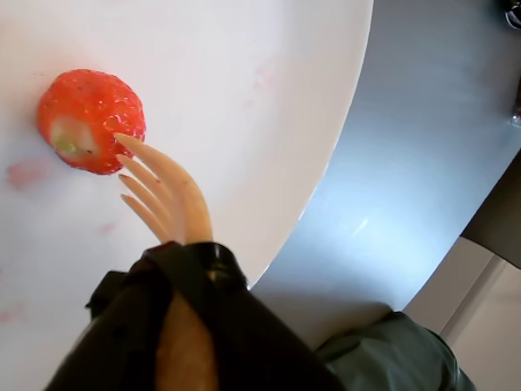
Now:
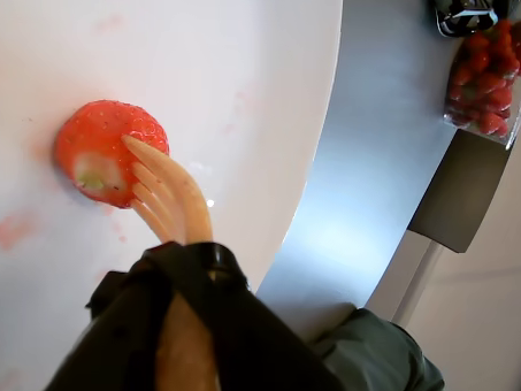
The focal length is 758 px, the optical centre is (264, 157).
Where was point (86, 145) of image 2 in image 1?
moved
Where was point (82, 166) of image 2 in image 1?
moved
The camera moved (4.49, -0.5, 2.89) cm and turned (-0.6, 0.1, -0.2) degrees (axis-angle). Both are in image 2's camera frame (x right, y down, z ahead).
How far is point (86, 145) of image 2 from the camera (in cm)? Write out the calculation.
Match in image 1: it moved, so can't triangulate
Depth ~ 19.6 cm
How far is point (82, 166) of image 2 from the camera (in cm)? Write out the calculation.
Match in image 1: it moved, so can't triangulate
Depth ~ 19.7 cm
